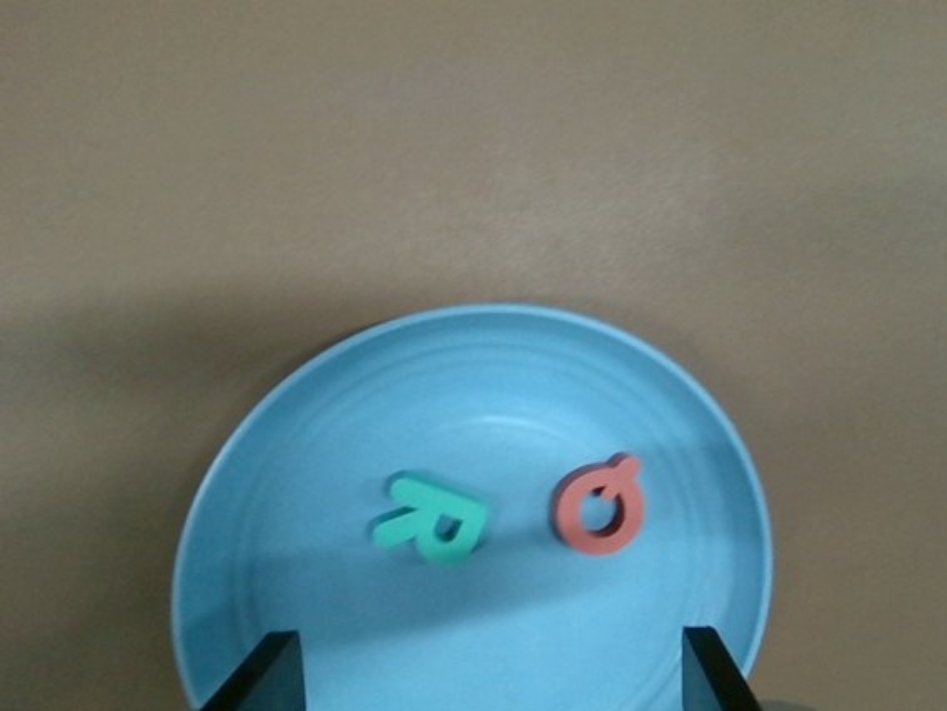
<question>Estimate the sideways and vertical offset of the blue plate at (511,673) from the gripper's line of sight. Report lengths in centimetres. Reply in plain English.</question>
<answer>To aim the arm at the blue plate at (511,673), jog it 0.2 centimeters to the right and 5.0 centimeters down.</answer>
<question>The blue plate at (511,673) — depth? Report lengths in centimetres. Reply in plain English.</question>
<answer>From the lens, the blue plate at (511,673) is about 23.9 centimeters away.</answer>
